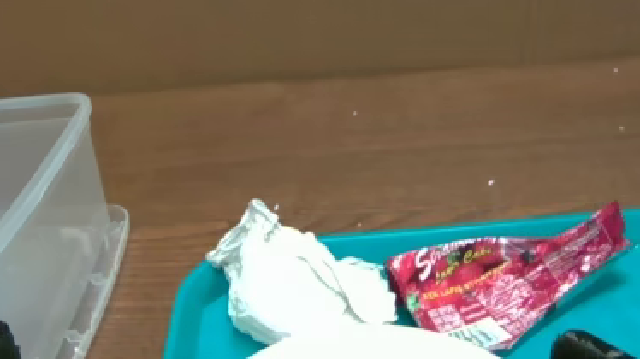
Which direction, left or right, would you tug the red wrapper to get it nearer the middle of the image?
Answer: left
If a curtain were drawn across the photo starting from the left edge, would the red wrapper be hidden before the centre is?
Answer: no
